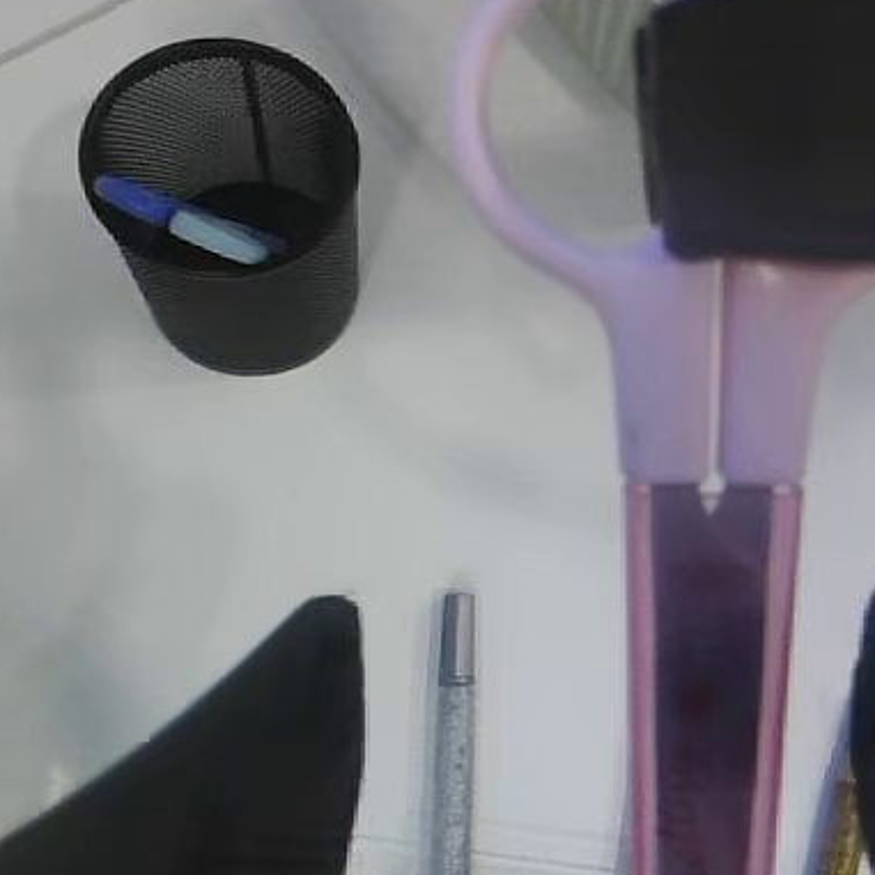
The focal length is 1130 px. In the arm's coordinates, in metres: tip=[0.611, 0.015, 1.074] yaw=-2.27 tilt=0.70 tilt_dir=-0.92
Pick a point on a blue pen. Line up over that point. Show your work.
Blue pen: pixel (187, 221)
Going straight down, the gripper lands at: (439, 714)
Offset right in the image ≈ -0.088 m
Offset up in the image ≈ 0.138 m
Image right, in the arm's axes = (cos(yaw), sin(yaw)) = (cos(-2.27), sin(-2.27)) = (-0.644, -0.765)
Image up, in the arm's axes = (-sin(yaw), cos(yaw)) = (0.765, -0.644)
Move = offset right × image right + offset up × image up = -0.088 × (-0.644, -0.765) + 0.138 × (0.765, -0.644) = (0.162, -0.022) m
Target = tip + move = (0.611, 0.015) + (0.162, -0.022) = (0.773, -0.007) m
Distance to move = √(0.162² + (-0.022)²) = 0.163 m
Lined up before moving (within 0.02 m)? 0.163 ≥ 0.02, so no
